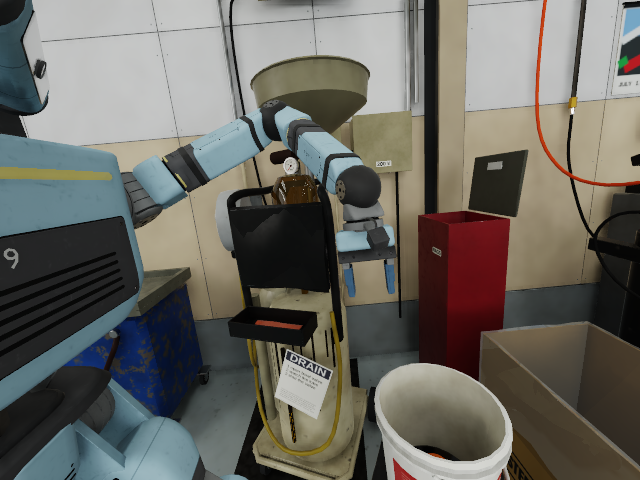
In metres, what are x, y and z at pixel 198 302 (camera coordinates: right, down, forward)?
(-0.876, 0.451, 1.891)

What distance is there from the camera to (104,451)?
0.529 metres

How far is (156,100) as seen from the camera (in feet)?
5.260

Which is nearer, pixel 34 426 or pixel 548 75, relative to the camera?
pixel 34 426

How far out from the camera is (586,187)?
1.795 m

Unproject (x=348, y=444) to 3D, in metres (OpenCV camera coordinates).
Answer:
(0.132, 0.945, 1.213)

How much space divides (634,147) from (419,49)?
159.5 centimetres

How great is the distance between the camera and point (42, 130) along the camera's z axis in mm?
1620

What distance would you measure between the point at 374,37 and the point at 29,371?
1970mm

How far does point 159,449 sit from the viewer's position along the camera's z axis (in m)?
0.583

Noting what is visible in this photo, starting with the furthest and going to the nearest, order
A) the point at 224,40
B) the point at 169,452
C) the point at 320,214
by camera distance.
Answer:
the point at 224,40, the point at 320,214, the point at 169,452

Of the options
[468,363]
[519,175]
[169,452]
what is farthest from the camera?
[468,363]

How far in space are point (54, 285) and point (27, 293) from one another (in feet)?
0.104

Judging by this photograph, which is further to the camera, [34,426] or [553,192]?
[553,192]

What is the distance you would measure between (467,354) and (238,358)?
1.545m

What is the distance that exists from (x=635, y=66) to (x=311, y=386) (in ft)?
8.735

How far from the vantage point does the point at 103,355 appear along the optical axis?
1314 mm

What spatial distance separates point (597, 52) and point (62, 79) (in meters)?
3.253

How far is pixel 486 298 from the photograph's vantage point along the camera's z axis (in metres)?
1.215

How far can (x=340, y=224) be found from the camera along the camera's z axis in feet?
5.906

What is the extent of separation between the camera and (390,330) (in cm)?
196.7

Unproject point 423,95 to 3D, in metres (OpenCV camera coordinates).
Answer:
(0.647, -0.904, 1.641)

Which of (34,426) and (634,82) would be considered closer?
(34,426)
